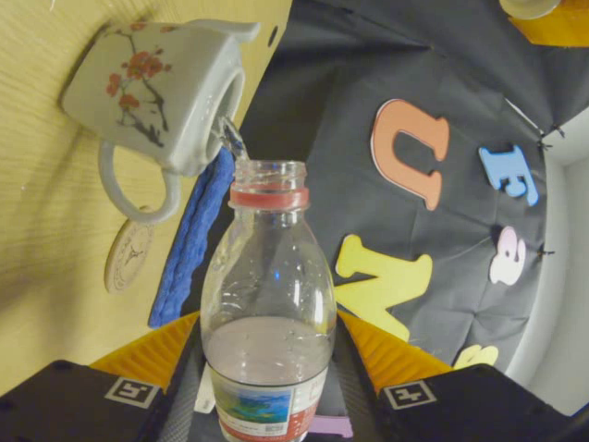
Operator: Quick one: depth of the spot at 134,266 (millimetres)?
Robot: About 277 millimetres.
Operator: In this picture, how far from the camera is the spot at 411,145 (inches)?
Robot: About 34.6 inches.
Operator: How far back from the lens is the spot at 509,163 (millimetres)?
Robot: About 1098 millimetres.
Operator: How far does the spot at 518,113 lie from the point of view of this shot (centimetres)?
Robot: About 112.6 centimetres.
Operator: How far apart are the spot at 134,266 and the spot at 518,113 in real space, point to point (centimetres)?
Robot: About 172.6 centimetres.
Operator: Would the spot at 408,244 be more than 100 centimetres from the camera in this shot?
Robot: No.
